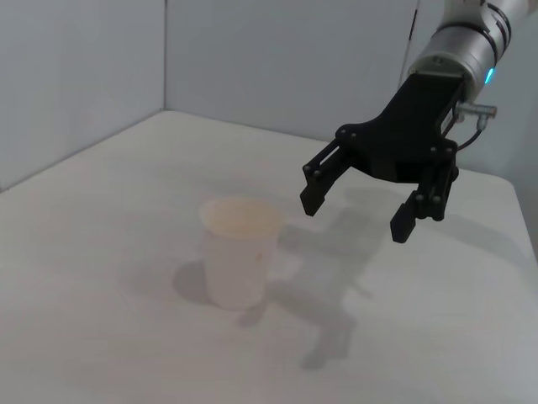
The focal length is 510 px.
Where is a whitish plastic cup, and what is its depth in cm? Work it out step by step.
Location: (244, 226)
Edges: (241, 198), (241, 310)
Apparent size = 310 - 198 = 112 px
Physical size: about 9.7 cm
Distance = focal length * physical size / apparent size = 510 * 9.7 / 112 = 44.2 cm
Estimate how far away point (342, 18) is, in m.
0.744
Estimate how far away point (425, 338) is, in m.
0.440
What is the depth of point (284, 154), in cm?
78.1
